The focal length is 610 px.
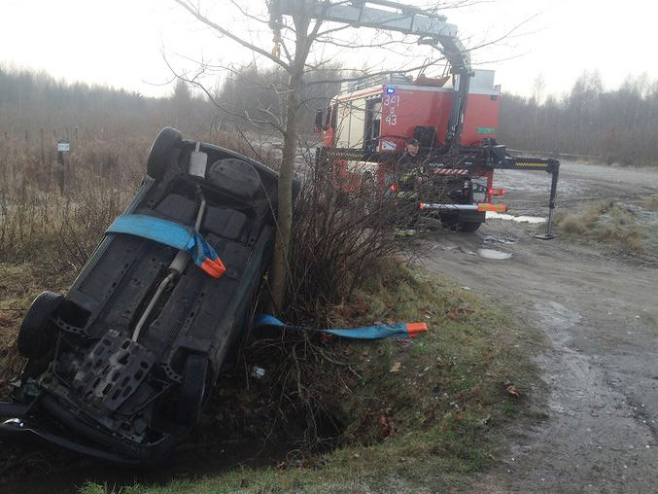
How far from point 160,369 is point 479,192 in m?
8.95

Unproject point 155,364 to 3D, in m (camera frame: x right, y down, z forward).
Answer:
(-1.17, 0.79, 4.09)

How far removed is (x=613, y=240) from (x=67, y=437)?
10395 millimetres

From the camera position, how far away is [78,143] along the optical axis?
57.8ft

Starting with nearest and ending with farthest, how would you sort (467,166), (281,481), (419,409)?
(281,481)
(419,409)
(467,166)

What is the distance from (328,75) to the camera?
553 centimetres

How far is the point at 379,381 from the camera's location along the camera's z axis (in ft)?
16.1

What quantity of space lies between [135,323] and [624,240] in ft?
31.9

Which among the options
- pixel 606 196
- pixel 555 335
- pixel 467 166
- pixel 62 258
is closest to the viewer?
pixel 555 335

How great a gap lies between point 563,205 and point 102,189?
12895mm

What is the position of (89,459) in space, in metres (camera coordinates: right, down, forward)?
(-1.52, 1.35, 3.88)

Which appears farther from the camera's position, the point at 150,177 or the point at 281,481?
the point at 150,177

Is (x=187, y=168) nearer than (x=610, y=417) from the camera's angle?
No

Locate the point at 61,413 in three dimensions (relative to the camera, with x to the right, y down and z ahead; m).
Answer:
(-1.66, 1.03, 3.77)

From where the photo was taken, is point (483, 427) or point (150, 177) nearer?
point (483, 427)

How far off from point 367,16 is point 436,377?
189 inches

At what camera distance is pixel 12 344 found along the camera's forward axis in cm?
501

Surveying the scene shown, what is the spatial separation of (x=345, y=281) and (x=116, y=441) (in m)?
2.65

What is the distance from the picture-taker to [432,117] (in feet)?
38.9

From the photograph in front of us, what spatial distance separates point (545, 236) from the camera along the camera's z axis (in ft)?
40.2

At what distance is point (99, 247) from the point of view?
4637mm

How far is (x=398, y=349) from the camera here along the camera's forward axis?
5.13 metres

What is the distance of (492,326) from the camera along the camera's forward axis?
565cm
